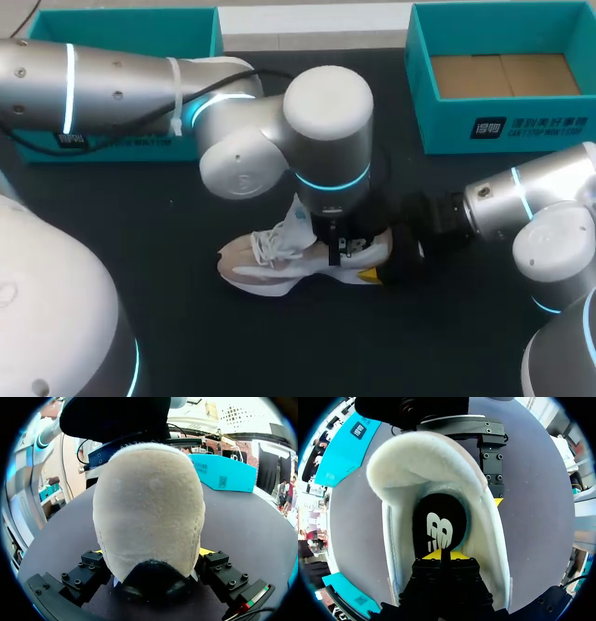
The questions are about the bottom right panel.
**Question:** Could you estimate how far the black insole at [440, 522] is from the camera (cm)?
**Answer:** Roughly 9.5 cm from the viewpoint.

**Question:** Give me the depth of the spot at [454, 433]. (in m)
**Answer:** I'd say 0.062 m.

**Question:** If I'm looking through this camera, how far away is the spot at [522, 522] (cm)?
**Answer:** Roughly 12.3 cm.

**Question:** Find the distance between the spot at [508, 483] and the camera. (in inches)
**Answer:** I'd say 5.1 in.

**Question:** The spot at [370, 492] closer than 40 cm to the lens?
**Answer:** Yes.

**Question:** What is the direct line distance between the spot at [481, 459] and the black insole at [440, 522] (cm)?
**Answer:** They're about 7.2 cm apart.

